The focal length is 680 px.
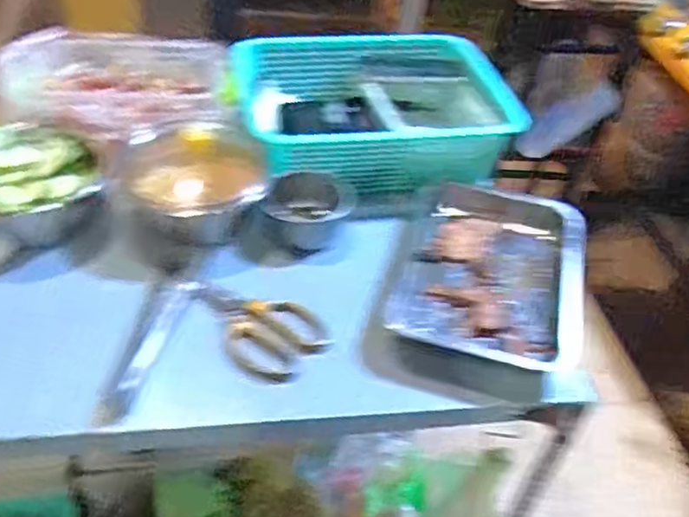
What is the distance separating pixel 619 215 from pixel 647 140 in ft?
0.842

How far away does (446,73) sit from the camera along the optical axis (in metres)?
1.118

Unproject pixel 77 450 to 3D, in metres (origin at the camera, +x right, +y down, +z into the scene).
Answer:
(-0.476, 0.343, 1.205)

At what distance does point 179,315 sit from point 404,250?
1.019 feet

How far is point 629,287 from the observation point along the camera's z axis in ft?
6.439

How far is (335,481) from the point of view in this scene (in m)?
1.305

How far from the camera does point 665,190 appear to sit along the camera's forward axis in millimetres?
2112

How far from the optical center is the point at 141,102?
0.985 m

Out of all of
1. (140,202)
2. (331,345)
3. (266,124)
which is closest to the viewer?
(331,345)

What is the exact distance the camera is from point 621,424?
5.335ft

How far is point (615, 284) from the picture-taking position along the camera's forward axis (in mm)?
1979

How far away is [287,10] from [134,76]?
4.975 ft

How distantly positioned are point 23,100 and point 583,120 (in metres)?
1.502

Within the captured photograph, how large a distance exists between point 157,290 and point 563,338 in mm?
470

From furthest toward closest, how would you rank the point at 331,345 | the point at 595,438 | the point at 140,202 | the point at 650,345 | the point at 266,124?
1. the point at 650,345
2. the point at 595,438
3. the point at 266,124
4. the point at 140,202
5. the point at 331,345

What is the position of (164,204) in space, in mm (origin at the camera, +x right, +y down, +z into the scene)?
(-240, -72, 905)

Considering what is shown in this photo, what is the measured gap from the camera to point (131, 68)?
1.021 m

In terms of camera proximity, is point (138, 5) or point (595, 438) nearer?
point (595, 438)

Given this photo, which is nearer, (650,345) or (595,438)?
(595,438)

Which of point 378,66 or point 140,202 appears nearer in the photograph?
point 140,202

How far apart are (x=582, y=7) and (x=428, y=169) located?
99.9 centimetres

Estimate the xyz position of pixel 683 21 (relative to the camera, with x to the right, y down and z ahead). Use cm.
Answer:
(83.8, -58.6, 167.1)

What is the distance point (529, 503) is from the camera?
89.1 cm
